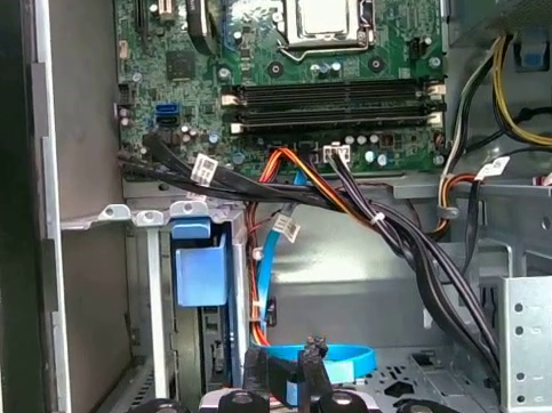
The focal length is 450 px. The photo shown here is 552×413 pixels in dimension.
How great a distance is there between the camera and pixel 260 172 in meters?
0.336

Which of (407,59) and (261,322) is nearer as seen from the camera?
(261,322)

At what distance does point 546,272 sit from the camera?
223 millimetres

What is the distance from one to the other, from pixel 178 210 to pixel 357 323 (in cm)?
21.5

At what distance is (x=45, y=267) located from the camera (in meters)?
0.190

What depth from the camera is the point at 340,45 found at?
330 mm

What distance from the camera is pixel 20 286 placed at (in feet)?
0.608

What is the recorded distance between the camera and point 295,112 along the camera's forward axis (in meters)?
0.330

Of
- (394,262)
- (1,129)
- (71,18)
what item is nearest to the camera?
(1,129)

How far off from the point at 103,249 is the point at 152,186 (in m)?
0.065

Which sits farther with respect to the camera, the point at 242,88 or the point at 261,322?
the point at 242,88

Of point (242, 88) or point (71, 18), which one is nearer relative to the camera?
point (71, 18)

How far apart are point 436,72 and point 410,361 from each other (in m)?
0.220

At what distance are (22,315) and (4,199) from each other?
0.050m

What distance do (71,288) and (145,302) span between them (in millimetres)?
111

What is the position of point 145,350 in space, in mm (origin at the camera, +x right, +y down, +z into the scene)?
(-103, 114, 356)

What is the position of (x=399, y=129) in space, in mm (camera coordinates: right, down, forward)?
(91, -57, 337)

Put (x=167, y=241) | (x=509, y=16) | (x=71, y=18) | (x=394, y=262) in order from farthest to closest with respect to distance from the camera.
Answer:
(x=394, y=262) > (x=509, y=16) > (x=71, y=18) > (x=167, y=241)

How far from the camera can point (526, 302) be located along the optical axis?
198mm

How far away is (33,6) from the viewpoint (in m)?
0.185

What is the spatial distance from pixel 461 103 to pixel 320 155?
0.111 metres

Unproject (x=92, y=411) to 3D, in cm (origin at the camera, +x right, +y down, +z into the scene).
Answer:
(-10.7, 11.9, 26.0)

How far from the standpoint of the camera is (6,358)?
187mm
